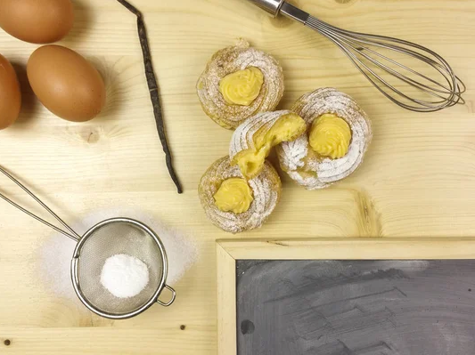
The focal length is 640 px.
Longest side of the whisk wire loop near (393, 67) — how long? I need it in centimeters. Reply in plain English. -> Around 14.1 cm long.
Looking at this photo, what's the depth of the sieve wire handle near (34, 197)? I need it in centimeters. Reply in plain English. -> Estimated at 43.9 cm.
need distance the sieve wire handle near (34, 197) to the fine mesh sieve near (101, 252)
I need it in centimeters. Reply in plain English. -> About 6.0 cm apart.
